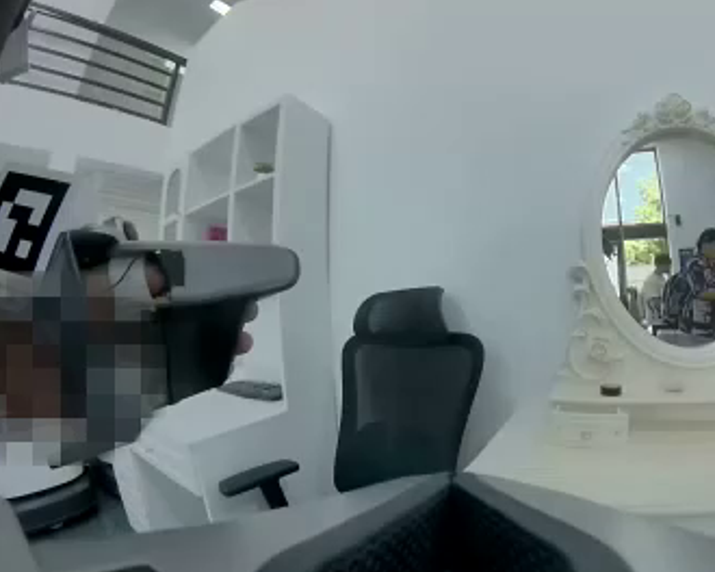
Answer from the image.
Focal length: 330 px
What's the depth of the spot at (594, 42) in this frame? Answer in inches. Digits only.
27.6
What's the depth of the spot at (473, 59) in this frame? Answer in inches. Digits only.
38.1
What's the depth of the spot at (549, 345) in this frame? Answer in inches. Digits only.
30.2
What's the depth of the spot at (401, 265) in this frame? Answer in inches. Digits only.
43.6
What's the depth of the spot at (616, 213) in this frame? Answer in inches. Digits only.
26.3
What's the depth of the spot at (603, 89) in this frame? Answer in inches. Digits only.
27.1
What's the spatial distance between the spot at (603, 89) and the spot at (549, 345)? Answer in inches. Digits only.
30.1
Depth reading at the spot at (655, 302)? Answer in inches. Digits only.
23.4
